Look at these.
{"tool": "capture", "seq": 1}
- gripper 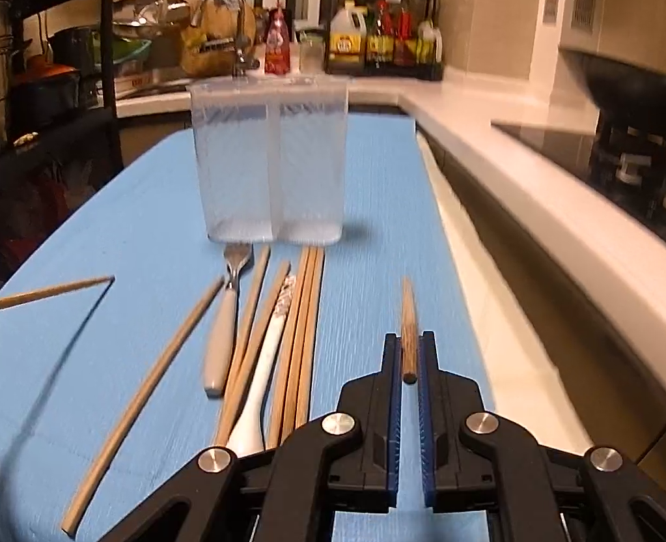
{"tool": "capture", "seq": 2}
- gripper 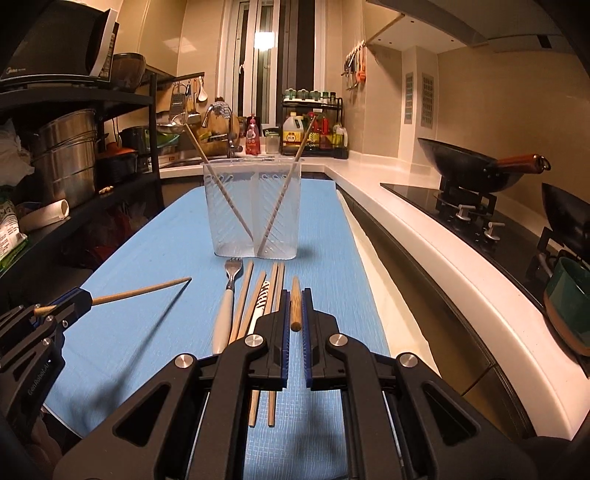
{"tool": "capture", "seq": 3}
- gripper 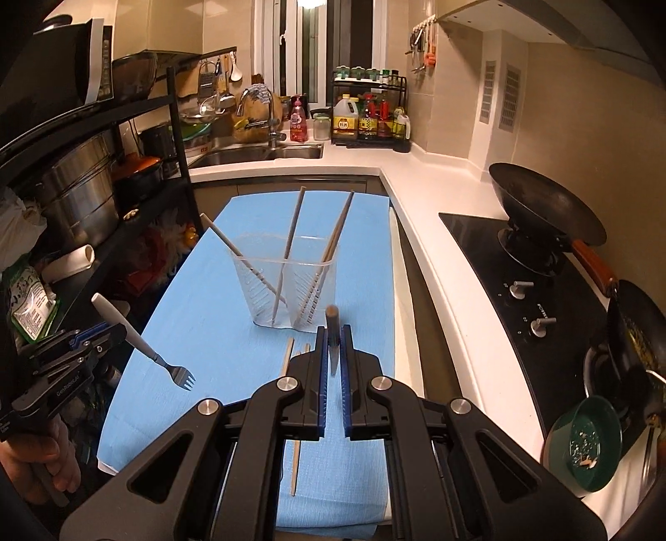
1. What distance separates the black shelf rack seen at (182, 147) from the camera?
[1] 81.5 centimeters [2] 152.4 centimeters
[1]
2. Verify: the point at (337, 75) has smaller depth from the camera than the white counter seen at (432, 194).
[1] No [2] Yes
[1]
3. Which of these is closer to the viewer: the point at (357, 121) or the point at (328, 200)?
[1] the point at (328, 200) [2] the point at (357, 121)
[1]
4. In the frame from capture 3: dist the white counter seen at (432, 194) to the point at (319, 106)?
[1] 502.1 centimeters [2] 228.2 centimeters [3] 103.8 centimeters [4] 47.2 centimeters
[3]
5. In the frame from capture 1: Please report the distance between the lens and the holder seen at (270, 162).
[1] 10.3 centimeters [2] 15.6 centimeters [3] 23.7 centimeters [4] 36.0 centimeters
[4]
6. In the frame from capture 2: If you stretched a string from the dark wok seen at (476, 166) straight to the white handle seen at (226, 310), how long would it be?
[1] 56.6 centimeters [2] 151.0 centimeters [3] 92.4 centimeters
[1]
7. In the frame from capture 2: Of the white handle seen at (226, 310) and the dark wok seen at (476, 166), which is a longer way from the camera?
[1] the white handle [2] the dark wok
[2]
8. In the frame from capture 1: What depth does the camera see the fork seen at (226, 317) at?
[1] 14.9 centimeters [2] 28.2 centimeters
[2]
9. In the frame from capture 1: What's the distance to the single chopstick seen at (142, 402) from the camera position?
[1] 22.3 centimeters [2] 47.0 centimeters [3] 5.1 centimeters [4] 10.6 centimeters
[1]
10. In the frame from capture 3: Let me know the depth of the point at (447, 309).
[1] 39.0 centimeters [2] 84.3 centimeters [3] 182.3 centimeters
[1]
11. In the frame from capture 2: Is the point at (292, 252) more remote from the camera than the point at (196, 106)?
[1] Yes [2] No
[2]
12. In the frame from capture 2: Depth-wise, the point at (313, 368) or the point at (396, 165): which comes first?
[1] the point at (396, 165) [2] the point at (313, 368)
[2]
